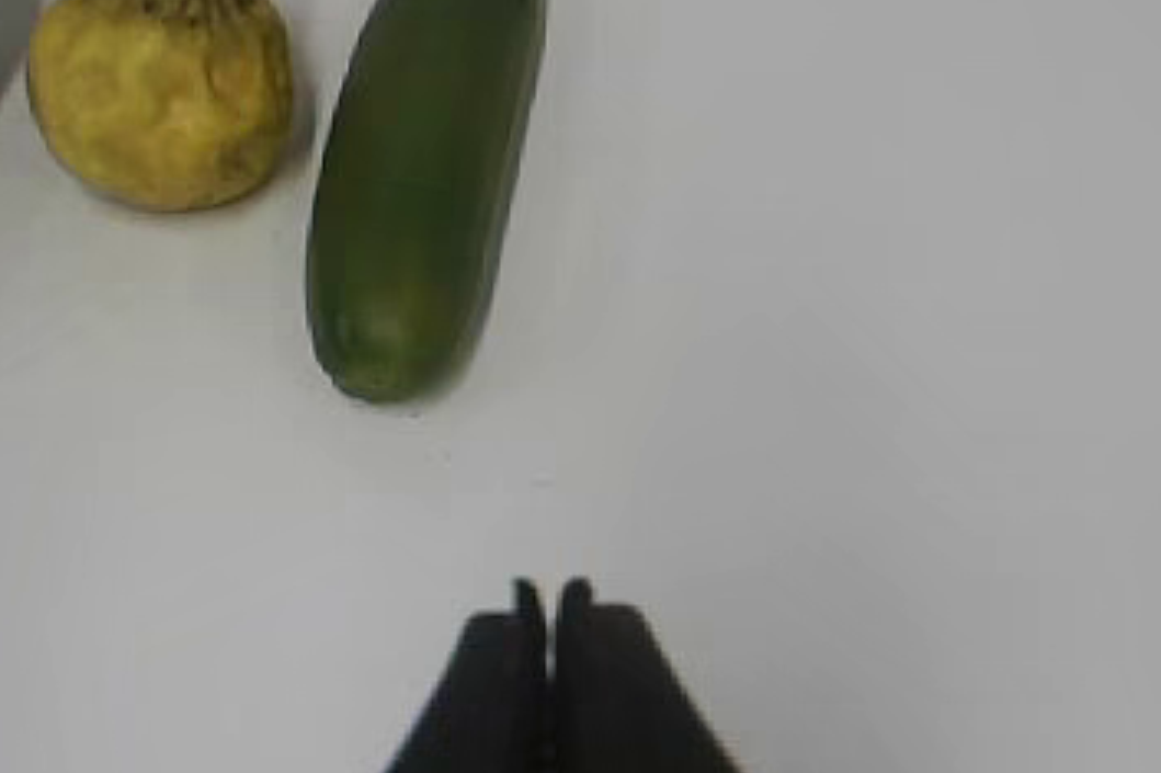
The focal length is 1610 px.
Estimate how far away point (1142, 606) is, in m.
0.373
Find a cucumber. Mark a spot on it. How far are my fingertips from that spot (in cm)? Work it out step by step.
Where the fingertips would meet: at (547, 719), depth ≈ 12.1 cm
Cucumber: at (425, 146), depth ≈ 40.7 cm
Ahead = object depth − fingertip depth = 40.7 − 12.1 = 28.6 cm
Right of the fingertips ≈ -3.4 cm
Down from the fingertips ≈ -8.5 cm
Distance = √(ahead² + right² + down²) = √(28.6² + (-3.4)² + (-8.5)²) = 30.0 cm
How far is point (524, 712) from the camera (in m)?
0.099
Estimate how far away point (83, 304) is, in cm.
42.1
